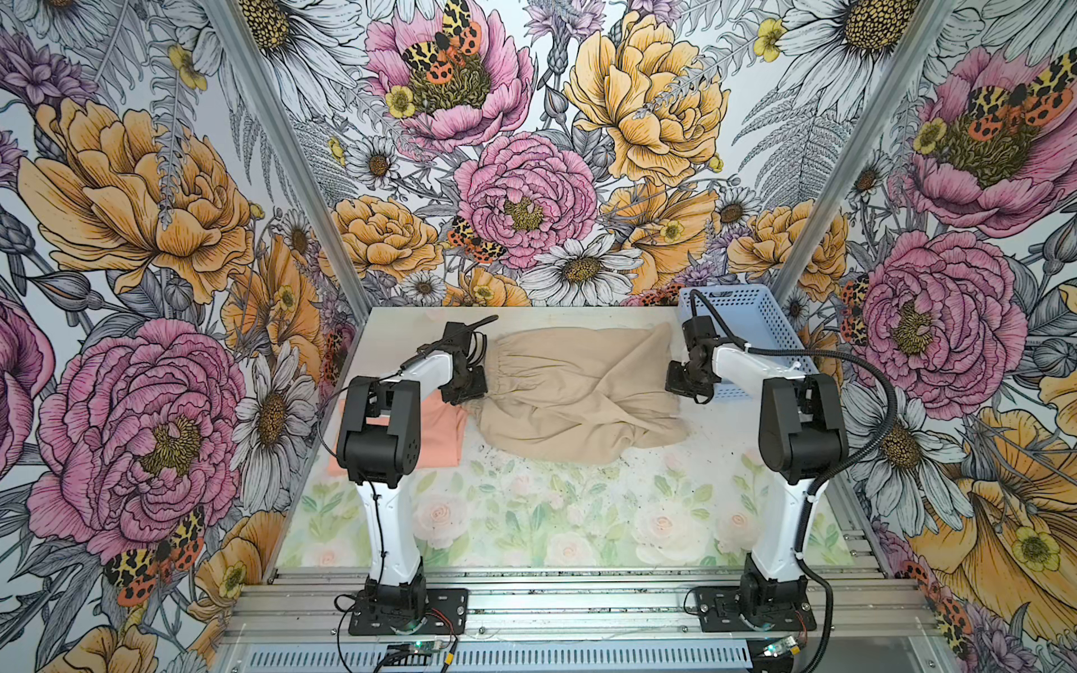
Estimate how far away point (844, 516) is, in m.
0.883
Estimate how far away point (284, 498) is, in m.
0.910
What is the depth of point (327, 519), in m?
0.861
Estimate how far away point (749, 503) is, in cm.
87.9
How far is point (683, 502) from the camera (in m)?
0.889
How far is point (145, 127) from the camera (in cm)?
59.6
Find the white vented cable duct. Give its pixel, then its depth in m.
(501, 658), 0.718 m
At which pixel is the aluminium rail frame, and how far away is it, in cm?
(272, 604), 81.0 cm
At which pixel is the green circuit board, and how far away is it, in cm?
(424, 646), 72.2 cm
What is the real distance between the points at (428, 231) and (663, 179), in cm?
58.6
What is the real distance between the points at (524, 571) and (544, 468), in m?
0.204
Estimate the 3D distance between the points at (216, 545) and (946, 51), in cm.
149.8
